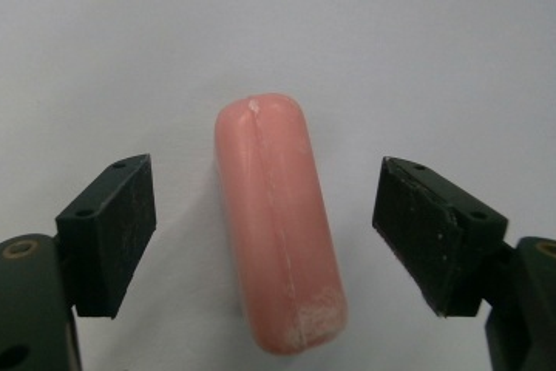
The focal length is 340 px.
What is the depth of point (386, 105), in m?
0.167
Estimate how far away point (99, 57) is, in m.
0.159
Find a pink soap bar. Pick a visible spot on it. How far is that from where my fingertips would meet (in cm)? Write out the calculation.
Where the fingertips would meet: at (274, 191), depth ≈ 11.2 cm
Pink soap bar: at (295, 300), depth ≈ 9.3 cm
Ahead = object depth - fingertip depth = 9.3 - 11.2 = -1.9 cm
Right of the fingertips ≈ 0.5 cm
Down from the fingertips ≈ 3.0 cm
Straight-line distance = √(ahead² + right² + down²) = √((-1.9)² + 0.5² + 3.0²) = 3.6 cm
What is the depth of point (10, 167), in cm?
14.6
